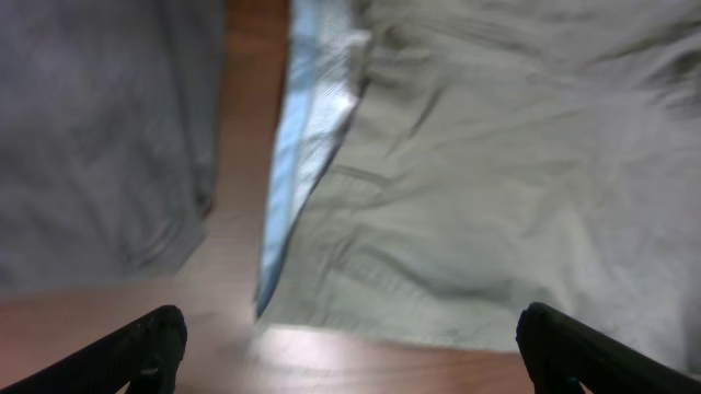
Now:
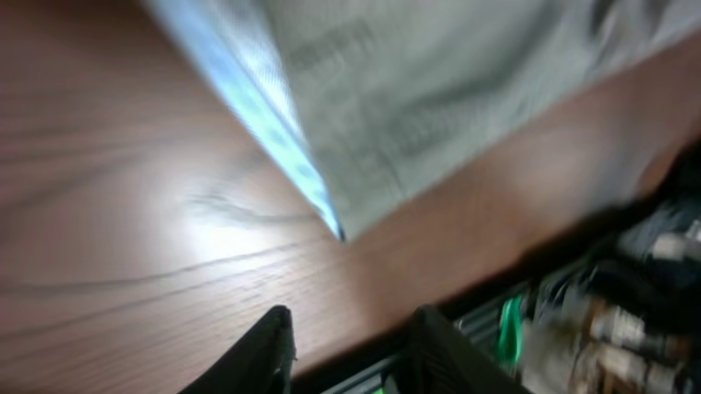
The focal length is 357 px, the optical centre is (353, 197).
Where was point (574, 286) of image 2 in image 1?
out of view
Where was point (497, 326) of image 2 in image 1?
out of view
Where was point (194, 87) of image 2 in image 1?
[391, 267]
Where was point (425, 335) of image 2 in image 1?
on the gripper
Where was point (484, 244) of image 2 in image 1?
out of view
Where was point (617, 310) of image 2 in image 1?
out of view
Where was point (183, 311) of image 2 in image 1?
out of view
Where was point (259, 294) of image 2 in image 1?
out of view
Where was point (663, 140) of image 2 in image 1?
out of view
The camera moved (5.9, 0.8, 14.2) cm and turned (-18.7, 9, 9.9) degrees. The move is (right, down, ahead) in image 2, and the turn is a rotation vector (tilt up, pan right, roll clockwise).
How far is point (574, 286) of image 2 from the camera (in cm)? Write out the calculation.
Match in image 1: out of view, so can't triangulate
Estimated depth ≈ 36.2 cm
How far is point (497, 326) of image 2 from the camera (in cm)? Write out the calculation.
Match in image 1: out of view, so can't triangulate
Estimated depth ≈ 33.7 cm
